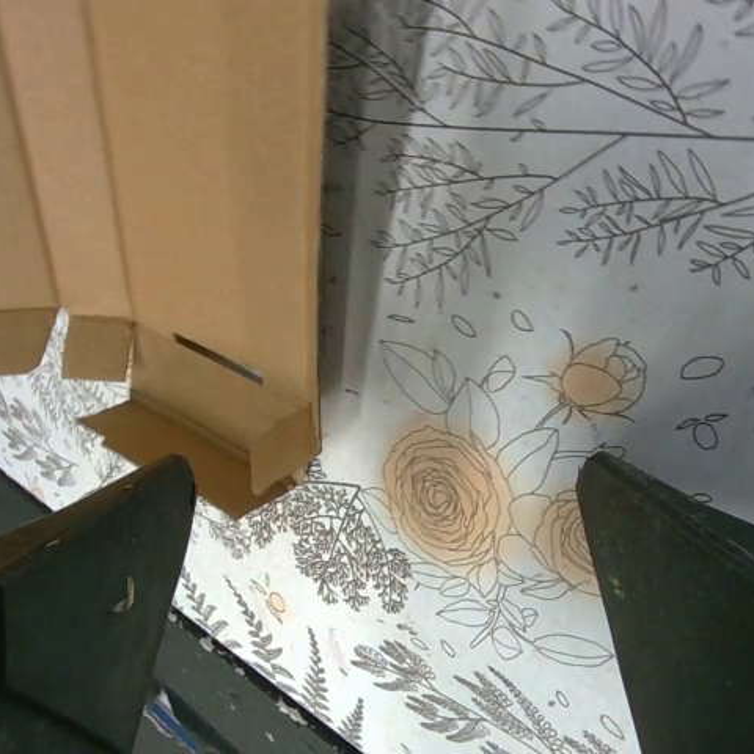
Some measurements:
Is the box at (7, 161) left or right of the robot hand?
left
